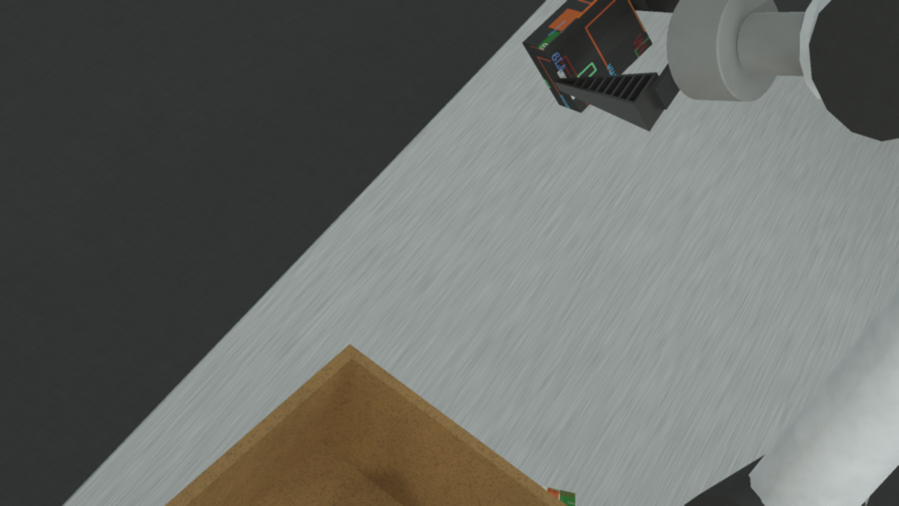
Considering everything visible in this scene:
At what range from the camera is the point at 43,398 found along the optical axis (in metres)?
2.210

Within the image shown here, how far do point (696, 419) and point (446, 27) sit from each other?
6.131ft

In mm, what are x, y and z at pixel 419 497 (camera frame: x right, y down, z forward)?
(-25, 207, 1233)

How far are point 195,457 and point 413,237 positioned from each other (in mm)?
366

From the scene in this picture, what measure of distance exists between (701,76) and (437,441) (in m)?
0.365

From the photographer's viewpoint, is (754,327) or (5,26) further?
(5,26)

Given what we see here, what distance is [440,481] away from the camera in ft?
3.958

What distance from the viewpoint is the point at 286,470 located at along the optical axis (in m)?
1.229

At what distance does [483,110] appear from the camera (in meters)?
1.666

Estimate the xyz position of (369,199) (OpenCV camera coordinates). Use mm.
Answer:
(-83, -56, 1510)

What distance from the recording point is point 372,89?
9.653ft

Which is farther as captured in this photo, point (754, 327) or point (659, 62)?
point (659, 62)

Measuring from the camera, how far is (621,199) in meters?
1.625

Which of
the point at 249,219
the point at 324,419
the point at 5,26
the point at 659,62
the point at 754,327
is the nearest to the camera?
the point at 324,419

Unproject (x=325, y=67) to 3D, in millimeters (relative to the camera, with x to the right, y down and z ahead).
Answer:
(-251, -376, 2950)

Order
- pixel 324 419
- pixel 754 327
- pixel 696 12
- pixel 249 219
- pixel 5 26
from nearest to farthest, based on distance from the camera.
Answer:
pixel 696 12, pixel 324 419, pixel 754 327, pixel 249 219, pixel 5 26

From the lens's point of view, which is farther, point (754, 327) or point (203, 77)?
point (203, 77)

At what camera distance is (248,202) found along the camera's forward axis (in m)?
2.623

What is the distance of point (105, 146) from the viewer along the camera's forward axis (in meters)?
2.619

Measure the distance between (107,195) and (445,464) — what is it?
1.494m

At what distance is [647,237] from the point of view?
5.223ft

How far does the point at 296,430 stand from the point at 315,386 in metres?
0.045

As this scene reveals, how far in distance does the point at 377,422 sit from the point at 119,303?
1.259 meters
